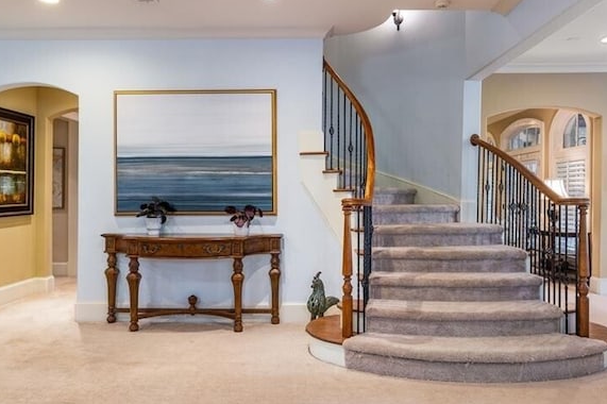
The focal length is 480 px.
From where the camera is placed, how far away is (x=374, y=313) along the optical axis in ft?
11.5

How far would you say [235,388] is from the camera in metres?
2.96

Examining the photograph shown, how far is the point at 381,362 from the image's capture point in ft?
10.6

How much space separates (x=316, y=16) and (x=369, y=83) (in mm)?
1877

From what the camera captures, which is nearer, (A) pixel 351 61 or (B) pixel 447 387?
(B) pixel 447 387

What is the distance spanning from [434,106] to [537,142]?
393 cm

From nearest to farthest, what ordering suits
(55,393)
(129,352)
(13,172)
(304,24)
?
(55,393)
(129,352)
(304,24)
(13,172)

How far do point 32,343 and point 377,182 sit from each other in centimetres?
396

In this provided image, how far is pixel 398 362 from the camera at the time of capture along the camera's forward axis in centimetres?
318

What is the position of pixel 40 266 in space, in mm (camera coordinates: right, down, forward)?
(-3193, 783, 5837)

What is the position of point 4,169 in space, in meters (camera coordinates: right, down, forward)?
(-3.28, -0.36, 5.27)

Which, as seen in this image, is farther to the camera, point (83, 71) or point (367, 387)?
point (83, 71)

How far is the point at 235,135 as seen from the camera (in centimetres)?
460

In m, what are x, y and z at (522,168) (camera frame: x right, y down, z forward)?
(1.92, -0.29, 4.29)

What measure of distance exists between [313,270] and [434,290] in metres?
1.27

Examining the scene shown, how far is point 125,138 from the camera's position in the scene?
15.1ft

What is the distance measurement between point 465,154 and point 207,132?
2.58m

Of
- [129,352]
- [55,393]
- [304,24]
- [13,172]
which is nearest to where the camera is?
[55,393]

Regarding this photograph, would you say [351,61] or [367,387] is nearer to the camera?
[367,387]

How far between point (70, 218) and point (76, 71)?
10.2 feet

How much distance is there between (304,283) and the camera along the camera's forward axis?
182 inches

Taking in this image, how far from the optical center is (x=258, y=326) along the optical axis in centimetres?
441

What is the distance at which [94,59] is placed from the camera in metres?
4.61
